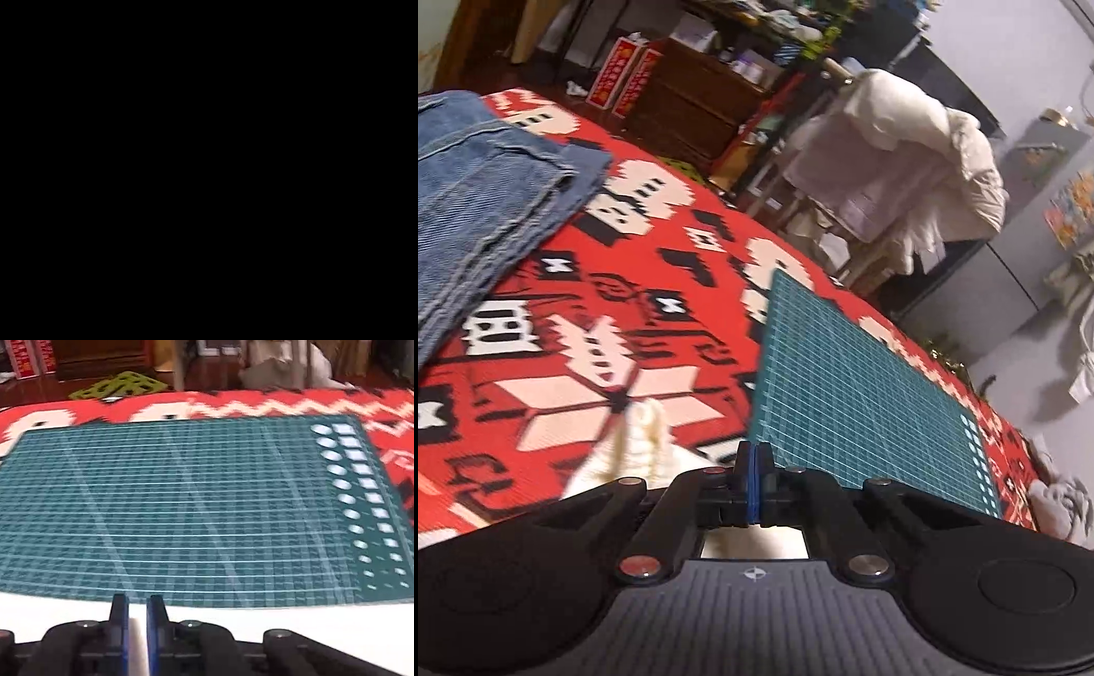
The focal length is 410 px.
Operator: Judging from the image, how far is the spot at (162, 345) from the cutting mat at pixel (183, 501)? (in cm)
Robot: 166.7 cm
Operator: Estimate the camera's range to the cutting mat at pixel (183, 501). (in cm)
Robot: 28.9 cm
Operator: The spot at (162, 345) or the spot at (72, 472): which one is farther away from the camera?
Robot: The spot at (162, 345)
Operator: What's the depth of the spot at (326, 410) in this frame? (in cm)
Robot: 38.2 cm
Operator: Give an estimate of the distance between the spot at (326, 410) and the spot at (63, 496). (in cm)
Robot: 25.6 cm
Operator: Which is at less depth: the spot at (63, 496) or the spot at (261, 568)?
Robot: The spot at (261, 568)
